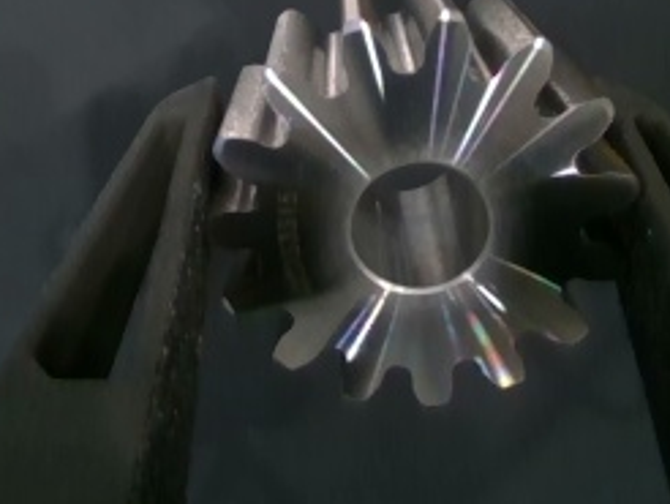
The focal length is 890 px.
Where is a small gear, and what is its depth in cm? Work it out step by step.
Position in the image: (407, 175)
Edge pixels: (346, 384), (473, 36)
Size in the image = sqrt((473 - 346)**2 + (384 - 36)**2) = 370 px
Physical size ~ 4.5 cm
Distance = focal length * physical size / size in the image = 890 * 4.5 / 370 = 10.8 cm
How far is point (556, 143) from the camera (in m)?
0.10
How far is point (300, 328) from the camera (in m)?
0.11
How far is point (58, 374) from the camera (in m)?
0.08
